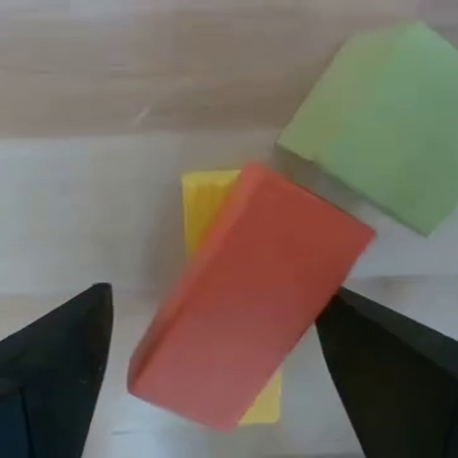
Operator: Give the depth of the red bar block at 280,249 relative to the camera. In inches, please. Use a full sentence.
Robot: From the lens, the red bar block at 280,249 is about 3.5 inches away.
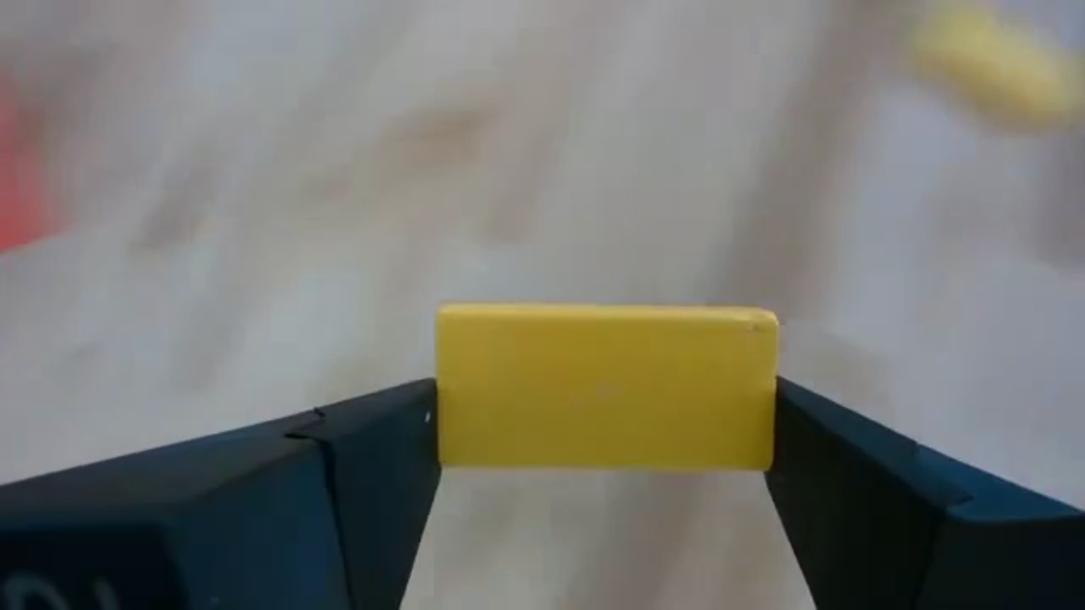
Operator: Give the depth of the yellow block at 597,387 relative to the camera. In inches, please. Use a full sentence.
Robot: From the lens, the yellow block at 597,387 is about 3.7 inches away.
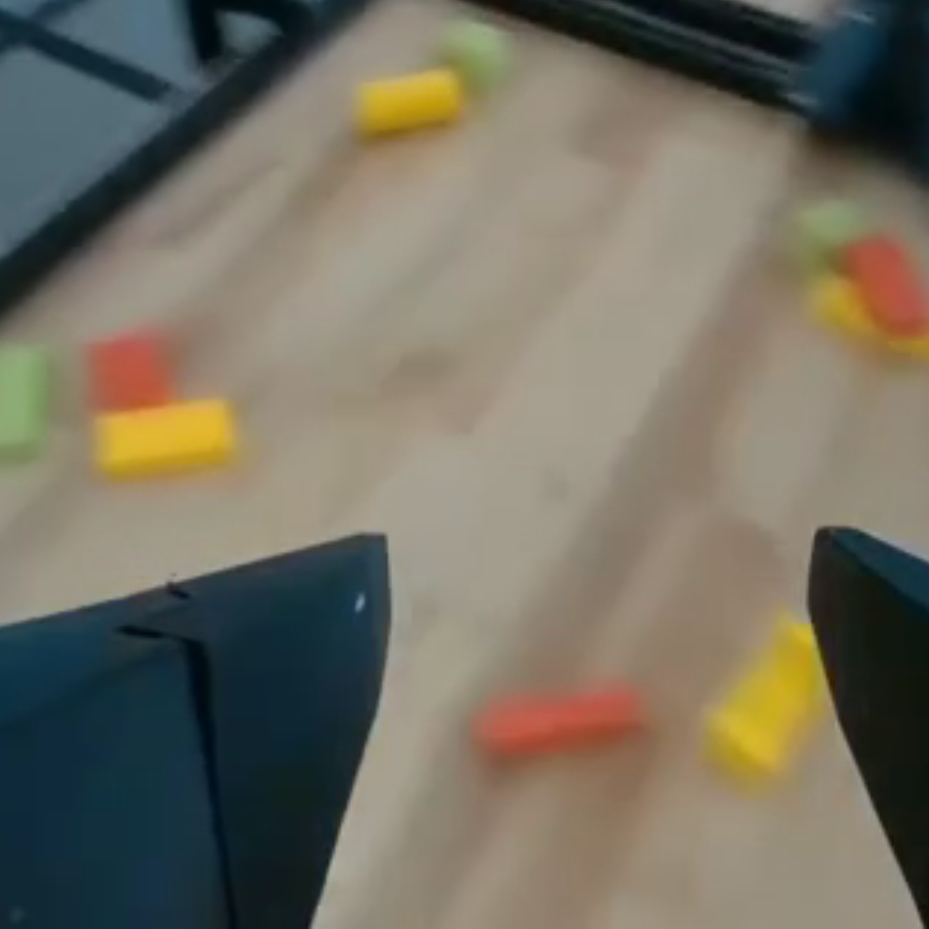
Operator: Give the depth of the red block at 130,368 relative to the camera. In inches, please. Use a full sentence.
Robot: From the lens, the red block at 130,368 is about 18.4 inches away.
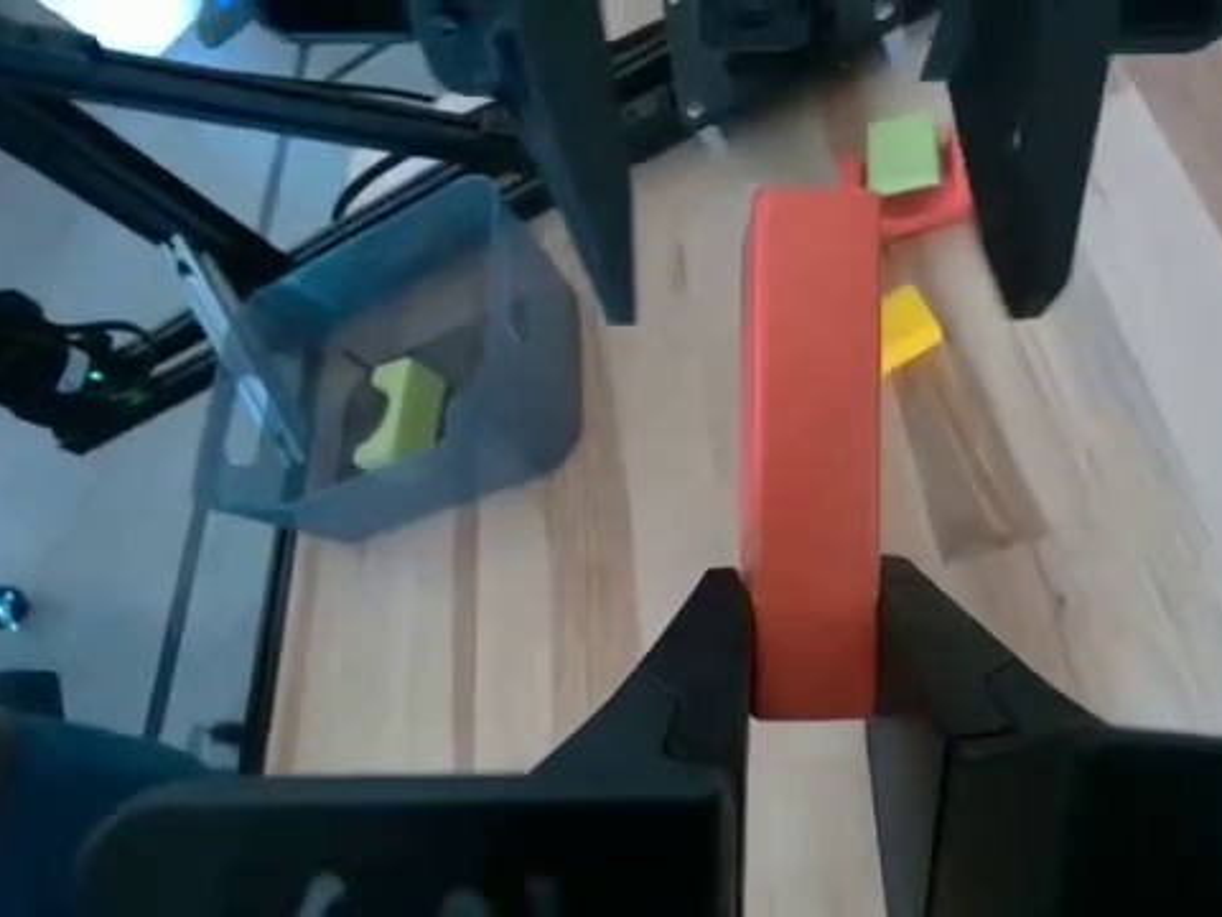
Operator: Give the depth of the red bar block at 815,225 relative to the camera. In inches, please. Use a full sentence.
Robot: From the lens, the red bar block at 815,225 is about 3.8 inches away.
